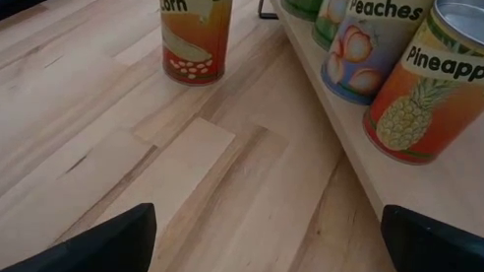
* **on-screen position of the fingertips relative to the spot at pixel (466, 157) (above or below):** Below
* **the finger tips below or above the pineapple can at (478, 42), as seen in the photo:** Below
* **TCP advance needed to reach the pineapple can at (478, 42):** 0.09 m
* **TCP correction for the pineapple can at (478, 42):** Right 0.12 m, up 0.06 m
